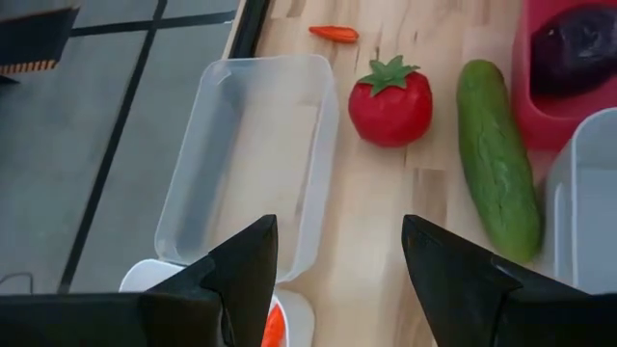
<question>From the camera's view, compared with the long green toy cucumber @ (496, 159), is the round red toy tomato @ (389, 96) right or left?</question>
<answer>Left</answer>
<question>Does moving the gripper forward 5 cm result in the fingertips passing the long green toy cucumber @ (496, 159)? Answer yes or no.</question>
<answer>No</answer>
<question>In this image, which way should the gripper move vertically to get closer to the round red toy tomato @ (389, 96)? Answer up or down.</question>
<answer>Up</answer>
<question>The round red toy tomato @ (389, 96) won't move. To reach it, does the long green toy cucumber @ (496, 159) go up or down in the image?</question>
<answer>Up</answer>
